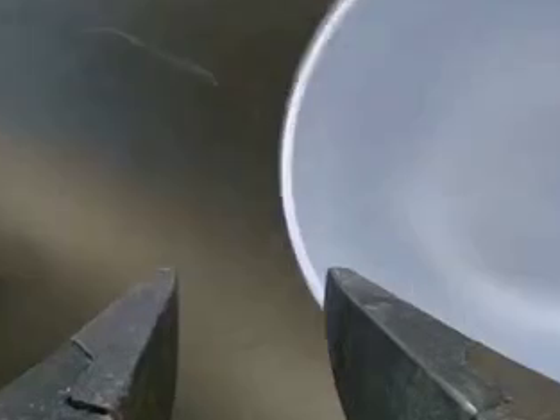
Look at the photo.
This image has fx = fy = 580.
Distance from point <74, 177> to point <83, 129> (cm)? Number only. 2.6
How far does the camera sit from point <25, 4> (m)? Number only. 0.324
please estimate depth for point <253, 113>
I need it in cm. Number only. 26.0
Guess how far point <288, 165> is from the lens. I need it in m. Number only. 0.180
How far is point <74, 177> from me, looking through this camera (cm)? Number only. 28.8
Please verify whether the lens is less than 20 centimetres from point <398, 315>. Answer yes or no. Yes
